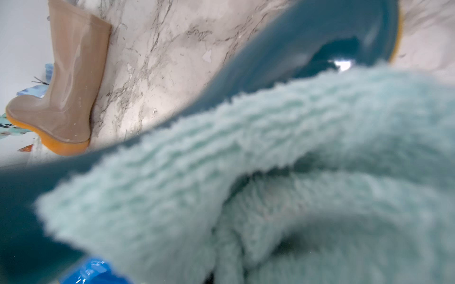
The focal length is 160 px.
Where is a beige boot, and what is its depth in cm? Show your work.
Position in the image: (56, 115)
Endpoints: (41, 140), (91, 14)
Size in the image = √((91 - 41)² + (140 - 14)²) = 136 px
Actual size ≈ 26.1 cm
Distance = focal length × actual size / size in the image = 160 × 26.1 / 136 = 30.7 cm
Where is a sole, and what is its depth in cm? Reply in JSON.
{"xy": [62, 148], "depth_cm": 33.1}
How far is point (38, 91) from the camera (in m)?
0.456
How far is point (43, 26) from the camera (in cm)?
37.9
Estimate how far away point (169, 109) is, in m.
0.246
